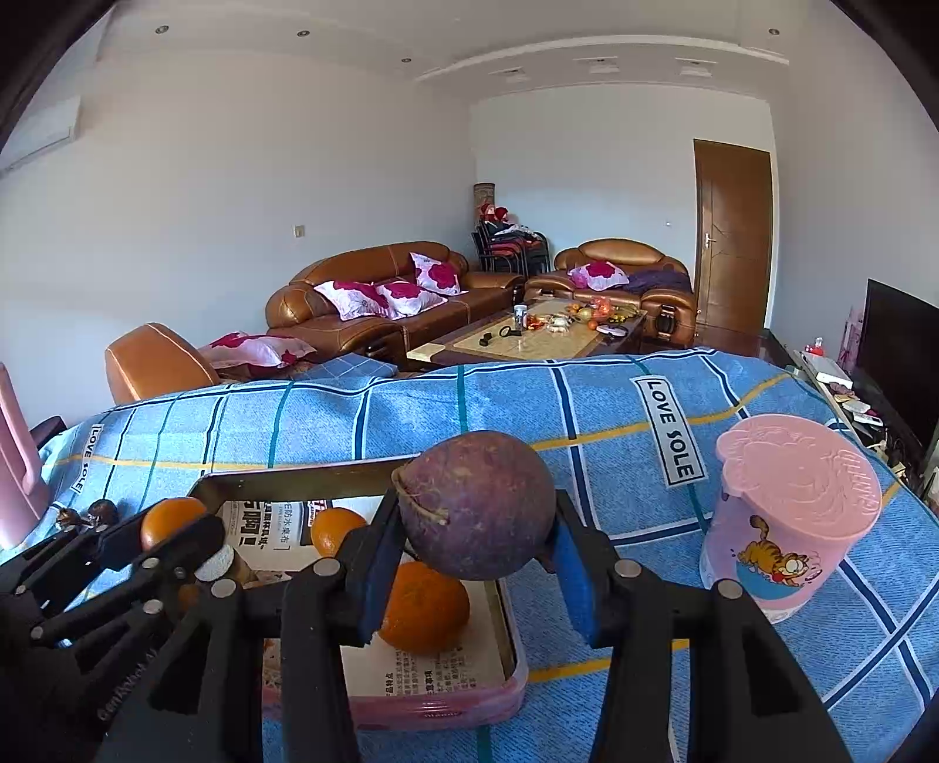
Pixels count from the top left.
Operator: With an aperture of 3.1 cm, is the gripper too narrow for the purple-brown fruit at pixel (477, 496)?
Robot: yes
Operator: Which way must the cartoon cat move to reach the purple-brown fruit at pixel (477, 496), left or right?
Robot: left
